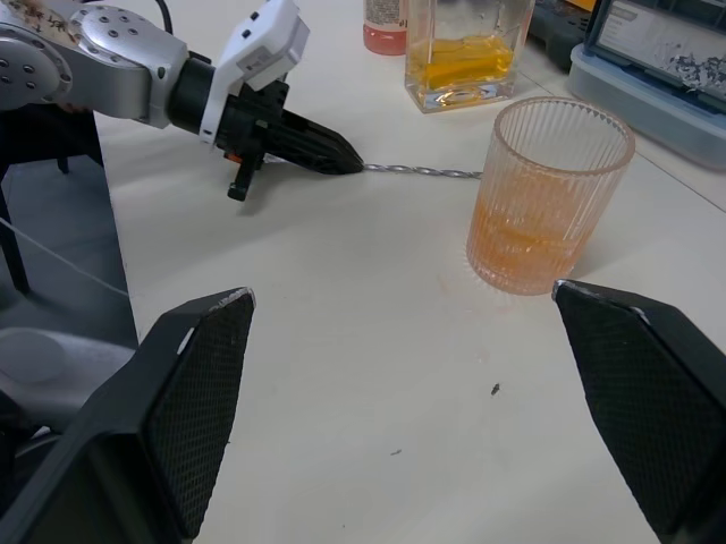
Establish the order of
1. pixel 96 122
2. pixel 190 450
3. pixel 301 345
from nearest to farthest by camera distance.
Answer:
1. pixel 190 450
2. pixel 301 345
3. pixel 96 122

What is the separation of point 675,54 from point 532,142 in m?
0.19

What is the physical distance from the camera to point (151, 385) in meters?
0.06

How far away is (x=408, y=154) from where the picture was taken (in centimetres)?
35.7

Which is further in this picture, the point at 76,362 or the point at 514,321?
the point at 76,362

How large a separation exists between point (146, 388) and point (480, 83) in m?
0.40

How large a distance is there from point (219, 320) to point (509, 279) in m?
0.22

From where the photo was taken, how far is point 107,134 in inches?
14.51

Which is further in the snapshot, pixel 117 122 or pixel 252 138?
pixel 117 122

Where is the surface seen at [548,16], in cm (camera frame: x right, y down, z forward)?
(18.3, -24.8, 43.6)

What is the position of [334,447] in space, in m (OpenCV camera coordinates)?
(-0.014, 0.086, 0.214)

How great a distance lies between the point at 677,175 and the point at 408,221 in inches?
8.53

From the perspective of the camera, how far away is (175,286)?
27.3 cm

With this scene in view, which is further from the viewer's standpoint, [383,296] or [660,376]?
[383,296]

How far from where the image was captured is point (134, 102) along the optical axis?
0.28 m

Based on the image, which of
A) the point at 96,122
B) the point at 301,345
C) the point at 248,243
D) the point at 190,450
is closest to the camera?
the point at 190,450

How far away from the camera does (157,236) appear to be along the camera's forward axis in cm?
29.8

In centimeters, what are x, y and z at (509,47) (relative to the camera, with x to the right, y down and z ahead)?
(12.3, -18.4, 36.9)

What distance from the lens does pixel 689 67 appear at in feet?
1.10

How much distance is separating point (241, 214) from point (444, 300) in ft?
0.50

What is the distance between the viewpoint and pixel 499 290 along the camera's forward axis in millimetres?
274

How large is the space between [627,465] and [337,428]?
0.16m

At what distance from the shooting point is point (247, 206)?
12.49 inches
